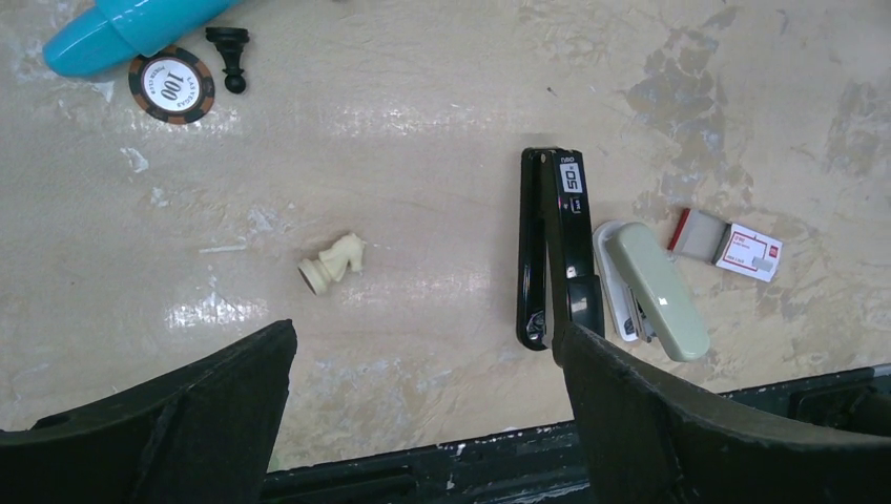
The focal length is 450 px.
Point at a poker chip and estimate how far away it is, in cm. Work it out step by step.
Position in the image: (171, 79)
Edges: (135, 99), (210, 74)
Size in the image = √((210 − 135)² + (99 − 74)²) = 79 px
Real size ≈ 4.1 cm
Depth = focal length × real size / size in the image = 450 × 4.1 / 79 = 23.4 cm
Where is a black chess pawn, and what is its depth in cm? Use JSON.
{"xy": [230, 39], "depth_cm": 23.3}
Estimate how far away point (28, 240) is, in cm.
23.7
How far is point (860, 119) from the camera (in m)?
0.414
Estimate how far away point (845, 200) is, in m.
0.434
